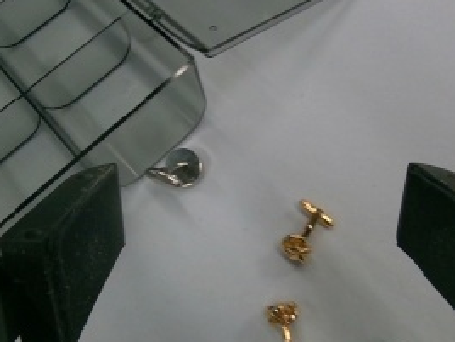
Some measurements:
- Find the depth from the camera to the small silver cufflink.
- 17.6 cm
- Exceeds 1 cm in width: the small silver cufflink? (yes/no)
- Yes
